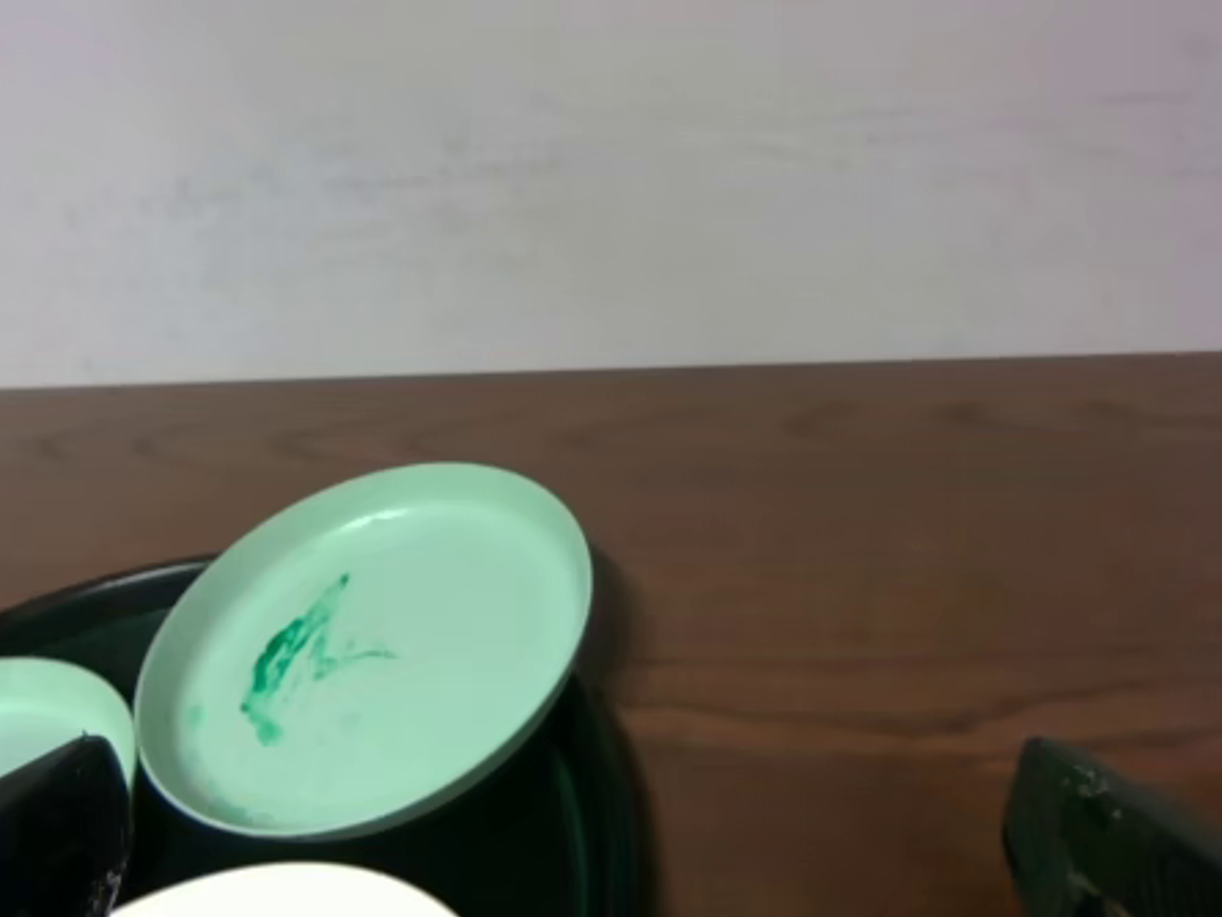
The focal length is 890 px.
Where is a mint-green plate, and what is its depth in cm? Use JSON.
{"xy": [355, 671], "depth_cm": 35.2}
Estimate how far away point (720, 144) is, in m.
0.54
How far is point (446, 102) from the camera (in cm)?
55.6
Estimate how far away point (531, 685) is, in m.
0.32
